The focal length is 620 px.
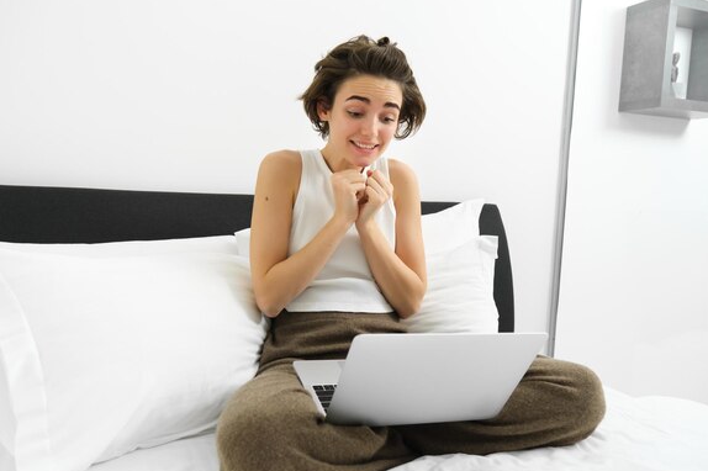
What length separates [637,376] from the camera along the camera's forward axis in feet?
7.66

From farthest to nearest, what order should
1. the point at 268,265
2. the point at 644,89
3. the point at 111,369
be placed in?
1. the point at 644,89
2. the point at 268,265
3. the point at 111,369

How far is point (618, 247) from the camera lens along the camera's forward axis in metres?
2.23

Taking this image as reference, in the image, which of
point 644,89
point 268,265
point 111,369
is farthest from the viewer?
point 644,89

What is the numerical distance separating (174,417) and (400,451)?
0.40 meters

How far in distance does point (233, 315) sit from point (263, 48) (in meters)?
0.81

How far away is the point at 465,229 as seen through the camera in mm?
1727

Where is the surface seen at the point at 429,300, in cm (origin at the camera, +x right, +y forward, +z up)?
(18, 148, -16)

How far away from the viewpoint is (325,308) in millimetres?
1294

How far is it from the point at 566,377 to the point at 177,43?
4.00 feet

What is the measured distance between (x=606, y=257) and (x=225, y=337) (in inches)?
61.4

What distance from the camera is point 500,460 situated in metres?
1.00

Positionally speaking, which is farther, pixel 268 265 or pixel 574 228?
pixel 574 228

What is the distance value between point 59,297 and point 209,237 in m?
0.52

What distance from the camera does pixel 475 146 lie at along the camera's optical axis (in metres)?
2.00

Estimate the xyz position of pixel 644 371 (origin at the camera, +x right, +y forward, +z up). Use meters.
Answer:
(1.11, 2.35, -0.52)

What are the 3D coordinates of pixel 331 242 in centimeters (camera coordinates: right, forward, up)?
(-5, 127, -1)

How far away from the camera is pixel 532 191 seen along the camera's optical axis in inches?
83.0

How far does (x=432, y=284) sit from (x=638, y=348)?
123cm

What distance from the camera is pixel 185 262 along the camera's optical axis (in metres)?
1.27

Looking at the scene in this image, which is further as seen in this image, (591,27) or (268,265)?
(591,27)

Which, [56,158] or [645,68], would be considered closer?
[56,158]

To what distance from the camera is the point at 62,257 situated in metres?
1.12
